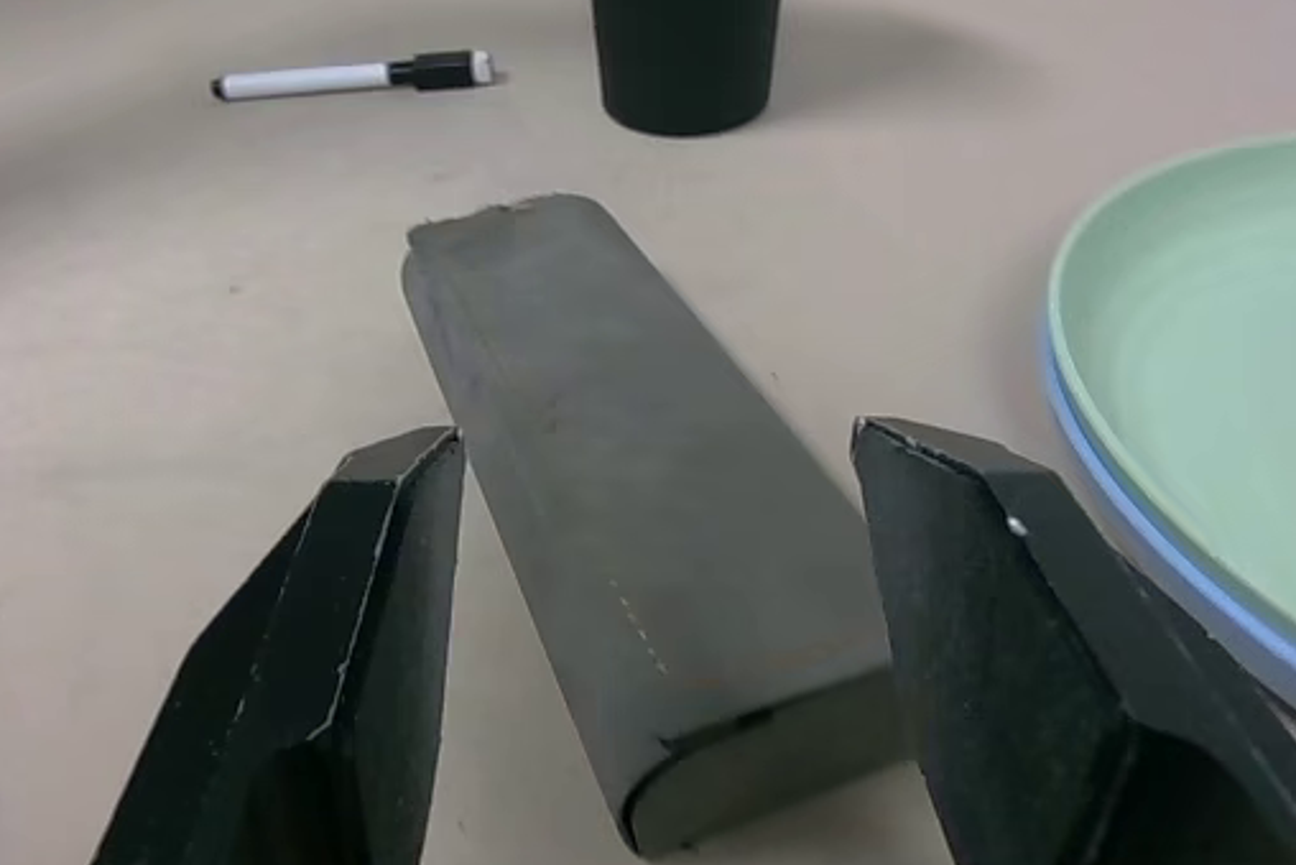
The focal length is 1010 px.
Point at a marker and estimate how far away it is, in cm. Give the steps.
Pixel: (457, 70)
Endpoints: (213, 90), (490, 67)
Apparent span = √((490 − 213)² + (90 − 67)²) = 278 px
Actual span ≈ 11.3 cm
Distance = focal length × actual span / apparent span = 1010 × 11.3 / 278 = 41.1 cm
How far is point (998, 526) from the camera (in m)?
0.074
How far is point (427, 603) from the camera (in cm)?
8.2
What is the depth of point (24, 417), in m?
0.254
